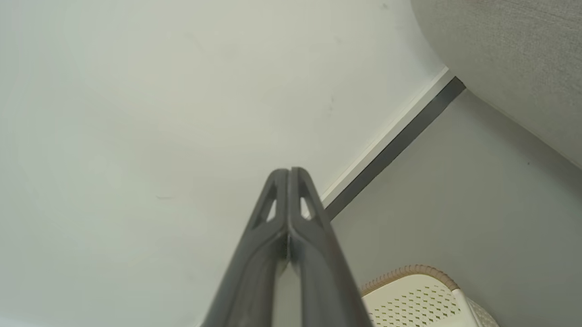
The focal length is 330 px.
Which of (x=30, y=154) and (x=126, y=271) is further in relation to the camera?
(x=126, y=271)

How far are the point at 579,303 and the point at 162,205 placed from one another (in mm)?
671

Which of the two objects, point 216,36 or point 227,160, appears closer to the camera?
point 216,36

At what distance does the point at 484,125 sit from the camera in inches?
22.32

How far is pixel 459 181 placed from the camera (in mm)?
560

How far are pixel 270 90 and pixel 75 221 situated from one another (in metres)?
0.459

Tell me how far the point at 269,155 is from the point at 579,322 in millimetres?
514

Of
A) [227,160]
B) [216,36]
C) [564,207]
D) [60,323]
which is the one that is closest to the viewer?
[564,207]

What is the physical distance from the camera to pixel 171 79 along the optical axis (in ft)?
1.788

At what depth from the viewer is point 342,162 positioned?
0.681 metres

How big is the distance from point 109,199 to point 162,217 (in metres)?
0.103

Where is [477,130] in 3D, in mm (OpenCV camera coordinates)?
(332, -59, 574)

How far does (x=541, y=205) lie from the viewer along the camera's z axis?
443mm

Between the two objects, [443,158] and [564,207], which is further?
[443,158]

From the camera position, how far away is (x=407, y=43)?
1.878ft

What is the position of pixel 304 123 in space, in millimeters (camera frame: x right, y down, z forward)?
(27, -76, 621)

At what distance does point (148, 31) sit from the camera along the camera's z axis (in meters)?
0.504

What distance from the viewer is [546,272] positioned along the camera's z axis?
40.8 cm

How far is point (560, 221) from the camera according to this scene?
0.418 metres

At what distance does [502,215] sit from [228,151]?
1.533 ft

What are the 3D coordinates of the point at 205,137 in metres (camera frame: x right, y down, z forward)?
(-0.153, -0.048, 0.605)

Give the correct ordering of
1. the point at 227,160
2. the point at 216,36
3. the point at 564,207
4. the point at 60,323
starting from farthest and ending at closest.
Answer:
the point at 60,323, the point at 227,160, the point at 216,36, the point at 564,207

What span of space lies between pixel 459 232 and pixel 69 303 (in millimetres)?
841
